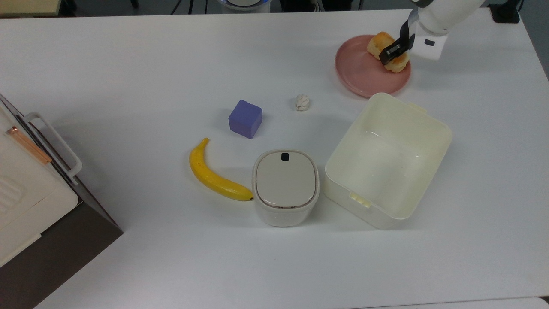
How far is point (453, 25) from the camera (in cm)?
77.7
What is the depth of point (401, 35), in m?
0.881
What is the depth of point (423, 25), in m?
0.787
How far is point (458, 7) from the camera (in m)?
0.697
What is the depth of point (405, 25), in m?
0.862
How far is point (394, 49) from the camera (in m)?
0.904
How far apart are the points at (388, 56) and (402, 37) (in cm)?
5.5
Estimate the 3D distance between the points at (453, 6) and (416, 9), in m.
0.107
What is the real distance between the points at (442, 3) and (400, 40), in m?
0.178
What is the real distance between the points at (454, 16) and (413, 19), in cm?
10.0
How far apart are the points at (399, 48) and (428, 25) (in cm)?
12.5
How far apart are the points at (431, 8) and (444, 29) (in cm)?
6.1
